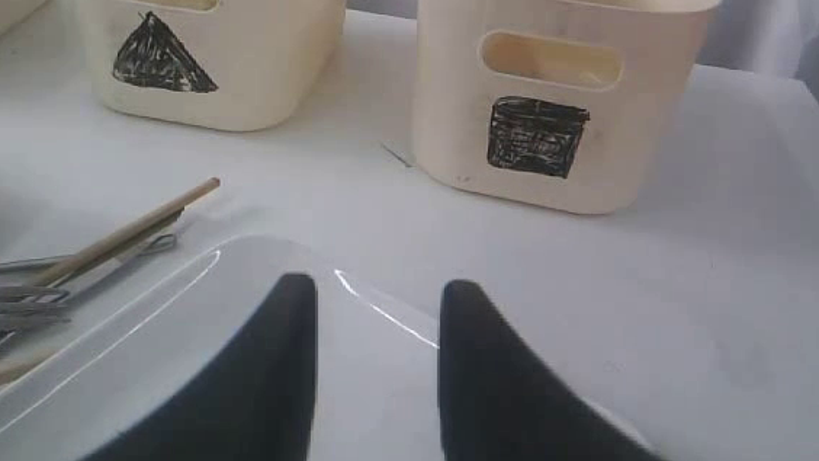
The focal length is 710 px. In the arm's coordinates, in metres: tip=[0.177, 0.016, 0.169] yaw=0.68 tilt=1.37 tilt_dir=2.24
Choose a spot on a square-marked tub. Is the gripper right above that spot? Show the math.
Square-marked tub: at (556, 5)
Where the gripper would land: below the image
Gap right in the image ≈ 0.091 m
Gap up in the image ≈ 0.244 m
Image right, in the arm's axes = (cos(yaw), sin(yaw)) = (cos(0.68), sin(0.68)) = (0.778, 0.629)
Image up, in the arm's axes = (-sin(yaw), cos(yaw)) = (-0.629, 0.778)
Move = gap right · image right + gap up · image up = 0.091 · (0.778, 0.629) + 0.244 · (-0.629, 0.778) = (-0.083, 0.247) m
Target = tip + move = (0.177, 0.016) + (-0.083, 0.247) = (0.094, 0.263) m
Distance to move = √((-0.083)² + 0.247²) = 0.261 m
Lined up (within 0.02 m)? 0.261 ≥ 0.02, so no
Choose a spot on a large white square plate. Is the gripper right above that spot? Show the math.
Large white square plate: at (166, 323)
Where the gripper would land: below the image
Gap right in the image ≈ -0.089 m
Gap up in the image ≈ 0.154 m
Image right, in the arm's axes = (cos(yaw), sin(yaw)) = (cos(0.68), sin(0.68)) = (0.778, 0.629)
Image up, in the arm's axes = (-sin(yaw), cos(yaw)) = (-0.629, 0.778)
Move = gap right · image right + gap up · image up = -0.089 · (0.778, 0.629) + 0.154 · (-0.629, 0.778) = (-0.166, 0.064) m
Target = tip + move = (0.177, 0.016) + (-0.166, 0.064) = (0.011, 0.080) m
Distance to move = √((-0.166)² + 0.064²) = 0.178 m
Lined up (within 0.02 m)? 0.178 ≥ 0.02, so no
